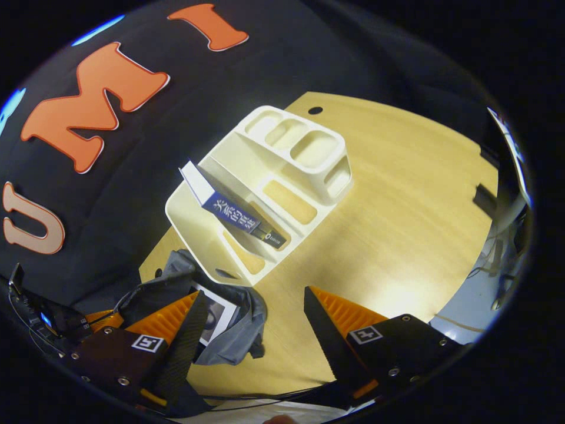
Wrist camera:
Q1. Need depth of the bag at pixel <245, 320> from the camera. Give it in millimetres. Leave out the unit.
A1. 311

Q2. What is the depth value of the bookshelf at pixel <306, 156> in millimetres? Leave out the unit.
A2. 330

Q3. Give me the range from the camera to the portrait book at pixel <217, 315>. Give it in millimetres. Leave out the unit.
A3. 347

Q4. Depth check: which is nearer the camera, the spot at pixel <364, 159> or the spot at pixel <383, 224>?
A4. spot at pixel <383, 224>

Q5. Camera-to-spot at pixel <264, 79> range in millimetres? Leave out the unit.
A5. 489

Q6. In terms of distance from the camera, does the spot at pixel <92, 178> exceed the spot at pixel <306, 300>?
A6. Yep.

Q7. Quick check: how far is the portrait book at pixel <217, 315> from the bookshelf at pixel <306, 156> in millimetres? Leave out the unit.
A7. 416

